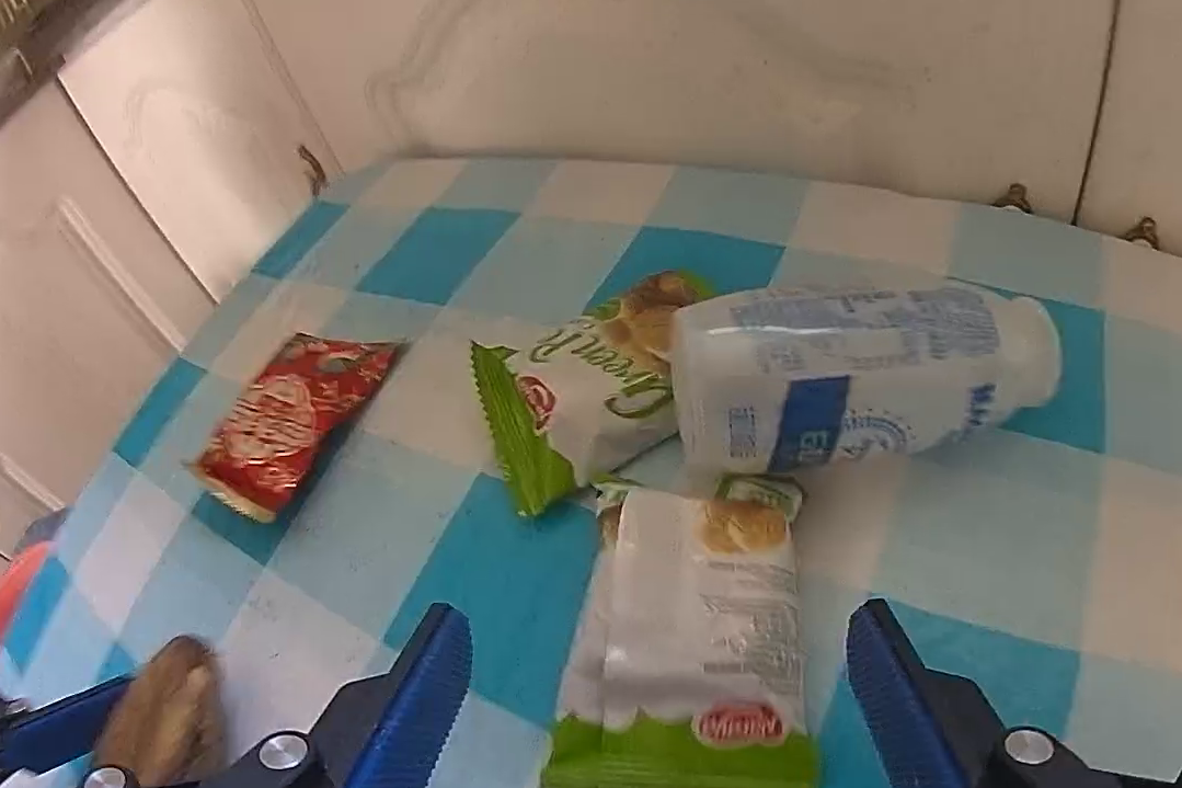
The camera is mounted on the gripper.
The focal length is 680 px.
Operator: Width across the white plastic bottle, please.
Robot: About 3.7 centimetres
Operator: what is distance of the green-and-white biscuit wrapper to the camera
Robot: About 17.4 centimetres
